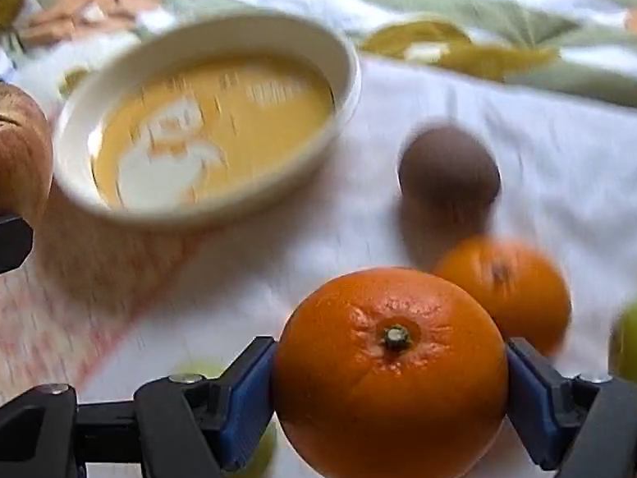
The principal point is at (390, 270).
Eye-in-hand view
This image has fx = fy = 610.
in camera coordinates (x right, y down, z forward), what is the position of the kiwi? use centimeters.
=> (3.1, -1.7, 29.8)
